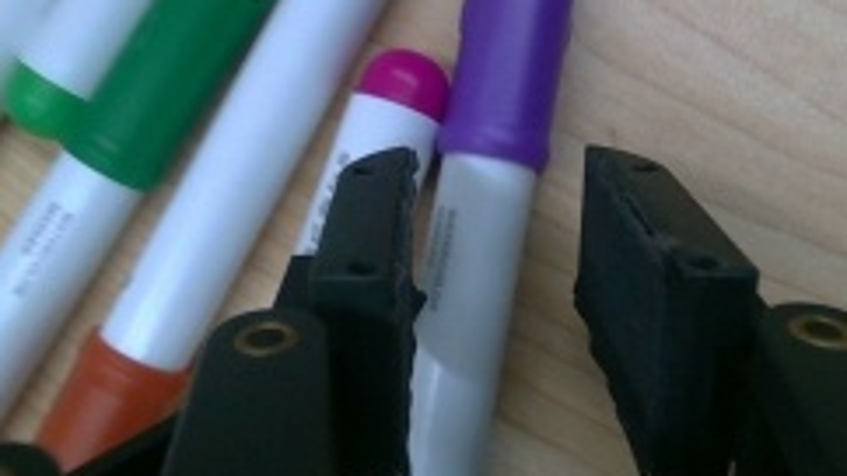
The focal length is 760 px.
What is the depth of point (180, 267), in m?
0.116
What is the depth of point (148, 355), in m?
0.114
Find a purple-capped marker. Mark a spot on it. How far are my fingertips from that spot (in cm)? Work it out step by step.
Where the fingertips would meet: at (492, 198), depth ≈ 11.2 cm
Purple-capped marker: at (519, 1), depth ≈ 11.5 cm
Ahead = object depth - fingertip depth = 11.5 - 11.2 = 0.3 cm
Right of the fingertips ≈ 0.4 cm
Down from the fingertips ≈ -3.0 cm
Straight-line distance = sqrt(ahead^2 + right^2 + down^2) = sqrt(0.3^2 + 0.4^2 + (-3.0)^2) = 3.0 cm
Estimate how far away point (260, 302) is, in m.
0.127
